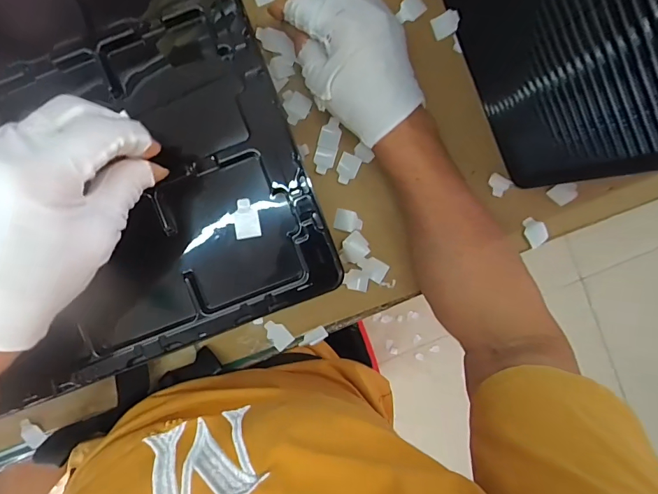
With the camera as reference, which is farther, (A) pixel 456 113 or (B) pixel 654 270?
(B) pixel 654 270

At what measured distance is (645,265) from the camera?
0.713 meters

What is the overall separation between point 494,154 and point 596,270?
551mm

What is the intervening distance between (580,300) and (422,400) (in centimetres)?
42.6

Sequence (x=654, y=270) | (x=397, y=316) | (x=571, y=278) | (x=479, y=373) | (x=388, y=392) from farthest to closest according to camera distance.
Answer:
(x=397, y=316) > (x=571, y=278) > (x=654, y=270) > (x=388, y=392) > (x=479, y=373)

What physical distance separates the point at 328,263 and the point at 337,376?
147 millimetres

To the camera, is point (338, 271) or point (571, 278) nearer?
point (338, 271)

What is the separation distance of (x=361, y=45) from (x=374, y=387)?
11.95 inches

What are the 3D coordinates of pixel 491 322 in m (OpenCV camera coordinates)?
(0.122, 0.057, 0.327)

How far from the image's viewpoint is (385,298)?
14.71 inches

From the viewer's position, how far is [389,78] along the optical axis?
0.285 metres

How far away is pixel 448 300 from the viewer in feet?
1.135

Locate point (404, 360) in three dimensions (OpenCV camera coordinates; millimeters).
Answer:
(189, 289, 1077)

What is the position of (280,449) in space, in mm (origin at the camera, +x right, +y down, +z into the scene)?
(-27, 109, 223)

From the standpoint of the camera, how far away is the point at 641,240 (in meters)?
0.666

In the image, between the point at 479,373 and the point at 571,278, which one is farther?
the point at 571,278

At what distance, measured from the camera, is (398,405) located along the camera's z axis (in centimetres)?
111.2

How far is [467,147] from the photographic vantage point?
0.359 m

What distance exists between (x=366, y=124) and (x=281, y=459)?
0.222 meters

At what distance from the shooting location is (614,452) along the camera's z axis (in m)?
0.233

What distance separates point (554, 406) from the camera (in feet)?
0.860

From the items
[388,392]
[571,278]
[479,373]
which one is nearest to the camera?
[479,373]

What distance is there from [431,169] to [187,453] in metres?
0.248
